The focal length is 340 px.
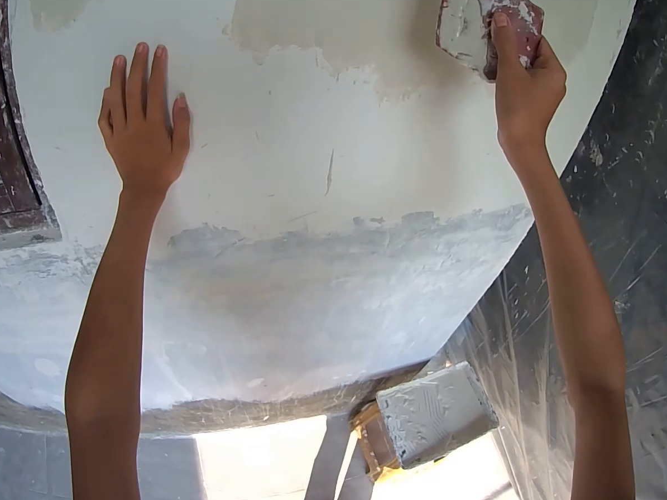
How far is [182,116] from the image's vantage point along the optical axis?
0.314 meters

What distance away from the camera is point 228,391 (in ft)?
3.023

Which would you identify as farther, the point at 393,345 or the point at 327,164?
the point at 393,345

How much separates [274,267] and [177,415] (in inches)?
32.68

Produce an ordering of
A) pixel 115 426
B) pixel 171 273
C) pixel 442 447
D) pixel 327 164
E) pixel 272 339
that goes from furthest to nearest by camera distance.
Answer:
pixel 442 447, pixel 272 339, pixel 171 273, pixel 327 164, pixel 115 426

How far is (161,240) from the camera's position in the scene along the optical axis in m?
0.444

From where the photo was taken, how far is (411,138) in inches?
17.30

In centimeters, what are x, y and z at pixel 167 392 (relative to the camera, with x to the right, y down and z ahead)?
(-47.6, 41.1, 83.9)

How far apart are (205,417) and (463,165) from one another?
1.128 m

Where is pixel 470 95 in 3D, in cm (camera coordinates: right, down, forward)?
(19.0, -21.3, 41.1)

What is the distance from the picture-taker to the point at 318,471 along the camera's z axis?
1194 mm

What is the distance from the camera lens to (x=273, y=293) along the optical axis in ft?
1.958

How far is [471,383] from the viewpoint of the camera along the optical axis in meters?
1.050

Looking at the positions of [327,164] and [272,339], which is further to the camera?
[272,339]

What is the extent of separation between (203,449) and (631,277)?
62.05 inches

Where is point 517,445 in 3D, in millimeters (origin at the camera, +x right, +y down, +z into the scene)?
(755, 823, 1100)

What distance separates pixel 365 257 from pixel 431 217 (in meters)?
0.133

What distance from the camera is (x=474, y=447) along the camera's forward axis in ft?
4.018

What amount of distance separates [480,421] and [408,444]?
256mm

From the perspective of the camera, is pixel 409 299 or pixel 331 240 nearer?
pixel 331 240

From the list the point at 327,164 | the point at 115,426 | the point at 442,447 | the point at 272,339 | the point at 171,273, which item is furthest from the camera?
the point at 442,447

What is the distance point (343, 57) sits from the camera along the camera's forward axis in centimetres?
33.4

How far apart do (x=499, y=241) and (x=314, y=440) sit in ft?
3.750
